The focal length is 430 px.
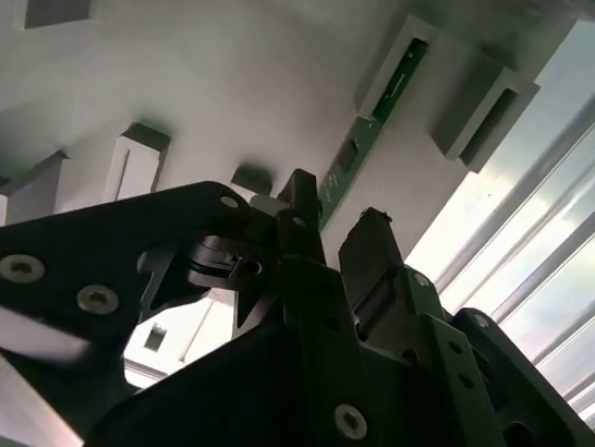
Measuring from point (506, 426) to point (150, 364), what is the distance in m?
0.22

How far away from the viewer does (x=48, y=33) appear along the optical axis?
0.538 feet

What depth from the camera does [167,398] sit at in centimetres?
6.4

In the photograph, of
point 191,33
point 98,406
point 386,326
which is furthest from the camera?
point 191,33

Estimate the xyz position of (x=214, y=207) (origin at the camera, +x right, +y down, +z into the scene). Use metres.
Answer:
(-0.021, -0.004, 0.109)

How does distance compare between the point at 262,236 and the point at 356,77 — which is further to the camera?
the point at 356,77

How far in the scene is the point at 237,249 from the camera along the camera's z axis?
0.11m

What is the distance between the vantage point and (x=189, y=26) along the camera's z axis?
0.523 feet

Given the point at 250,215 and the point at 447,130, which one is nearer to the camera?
the point at 250,215

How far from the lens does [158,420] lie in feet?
0.20

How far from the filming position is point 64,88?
174 millimetres

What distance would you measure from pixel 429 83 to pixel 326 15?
0.151ft

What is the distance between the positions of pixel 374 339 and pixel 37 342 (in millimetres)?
83

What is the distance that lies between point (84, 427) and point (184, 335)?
0.20 m

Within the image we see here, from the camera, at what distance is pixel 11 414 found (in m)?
0.07

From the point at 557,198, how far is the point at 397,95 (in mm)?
102

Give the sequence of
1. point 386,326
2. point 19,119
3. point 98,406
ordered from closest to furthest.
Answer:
1. point 98,406
2. point 386,326
3. point 19,119

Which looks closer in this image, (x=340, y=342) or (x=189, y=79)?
(x=340, y=342)

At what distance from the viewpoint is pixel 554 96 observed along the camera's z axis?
17.1 centimetres

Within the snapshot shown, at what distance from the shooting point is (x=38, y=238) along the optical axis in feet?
0.25

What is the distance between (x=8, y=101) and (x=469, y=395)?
199 mm

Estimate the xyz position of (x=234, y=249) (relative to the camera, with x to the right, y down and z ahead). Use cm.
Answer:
(-1.6, 0.7, 11.0)

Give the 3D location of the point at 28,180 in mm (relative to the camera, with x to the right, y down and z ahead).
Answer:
(-106, -17, 171)
